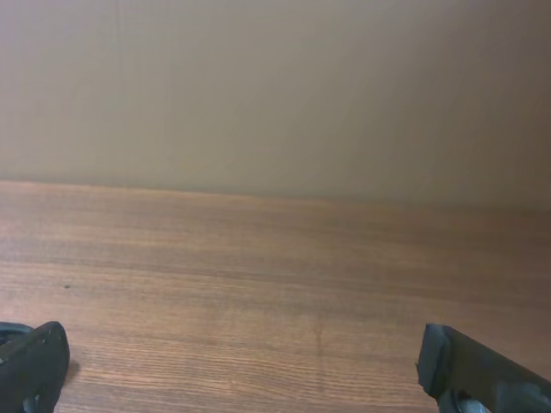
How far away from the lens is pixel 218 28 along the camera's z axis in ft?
1.747

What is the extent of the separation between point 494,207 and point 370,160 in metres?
0.237

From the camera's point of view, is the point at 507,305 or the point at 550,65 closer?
the point at 507,305

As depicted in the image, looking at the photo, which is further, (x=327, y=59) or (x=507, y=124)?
(x=507, y=124)

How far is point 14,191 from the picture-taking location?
579 millimetres

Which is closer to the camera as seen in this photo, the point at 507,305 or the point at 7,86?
the point at 507,305

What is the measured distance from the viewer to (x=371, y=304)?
40.1 cm

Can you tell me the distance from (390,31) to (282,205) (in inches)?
11.79

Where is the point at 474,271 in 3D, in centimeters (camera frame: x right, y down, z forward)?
(24.6, 8.0, 47.7)

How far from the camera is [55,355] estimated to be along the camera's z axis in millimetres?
85

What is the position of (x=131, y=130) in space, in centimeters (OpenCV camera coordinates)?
(-23.6, -12.5, 59.3)

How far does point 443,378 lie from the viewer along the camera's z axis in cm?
9.1

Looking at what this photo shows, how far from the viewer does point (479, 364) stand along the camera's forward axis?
78 mm

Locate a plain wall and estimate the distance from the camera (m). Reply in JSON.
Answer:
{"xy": [231, 93], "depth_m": 0.572}

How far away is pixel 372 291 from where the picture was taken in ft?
1.377

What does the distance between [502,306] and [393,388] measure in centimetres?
19.0

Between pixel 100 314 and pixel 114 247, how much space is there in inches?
4.90

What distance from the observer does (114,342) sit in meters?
0.320
